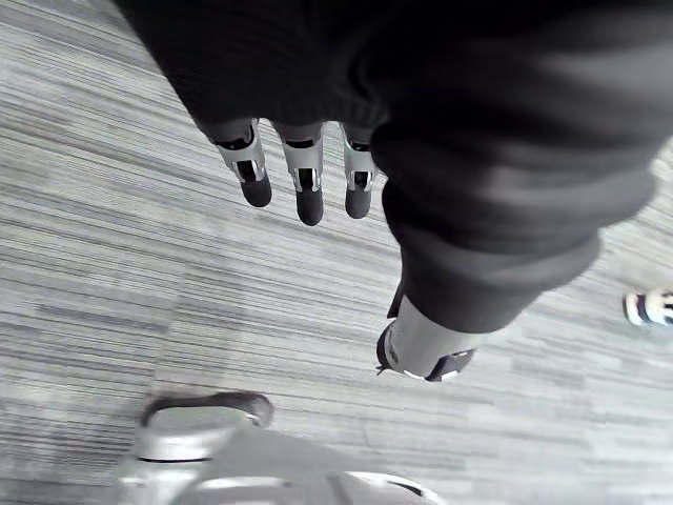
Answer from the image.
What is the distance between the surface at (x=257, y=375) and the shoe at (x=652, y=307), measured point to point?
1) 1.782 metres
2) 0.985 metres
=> 2) 0.985 metres
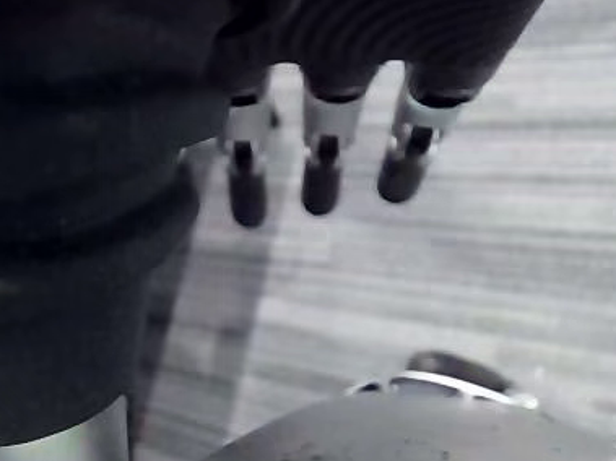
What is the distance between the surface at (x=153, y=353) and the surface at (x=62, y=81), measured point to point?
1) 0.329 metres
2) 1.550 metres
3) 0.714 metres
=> 3) 0.714 metres
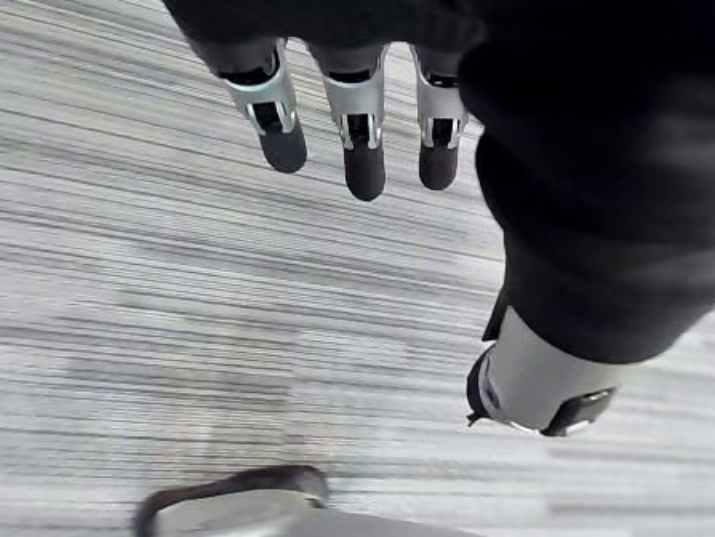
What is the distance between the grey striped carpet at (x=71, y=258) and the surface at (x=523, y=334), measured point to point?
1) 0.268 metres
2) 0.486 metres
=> 2) 0.486 metres
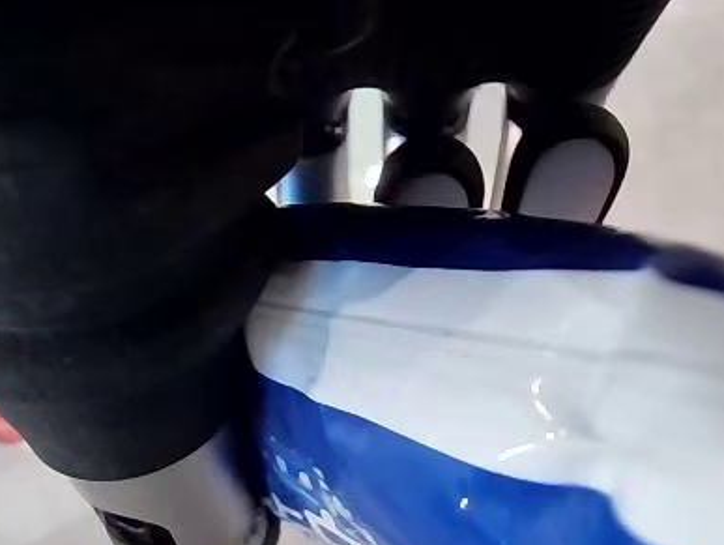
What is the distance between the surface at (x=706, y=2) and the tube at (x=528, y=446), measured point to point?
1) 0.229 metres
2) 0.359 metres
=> 2) 0.359 metres
